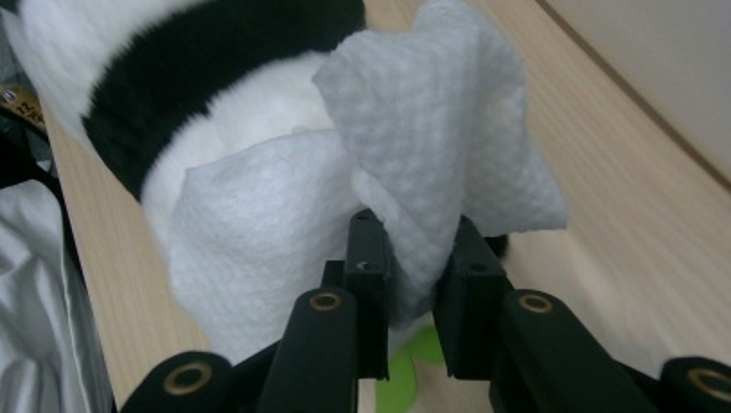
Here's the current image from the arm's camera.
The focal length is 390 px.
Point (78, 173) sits 26.4 cm from the camera.
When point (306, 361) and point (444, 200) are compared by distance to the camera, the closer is point (306, 361).
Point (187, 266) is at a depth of 10.6 cm.
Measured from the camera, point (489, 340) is 7.4 cm away.
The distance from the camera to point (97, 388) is 28.4 cm.
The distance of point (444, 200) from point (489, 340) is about 2.9 cm.
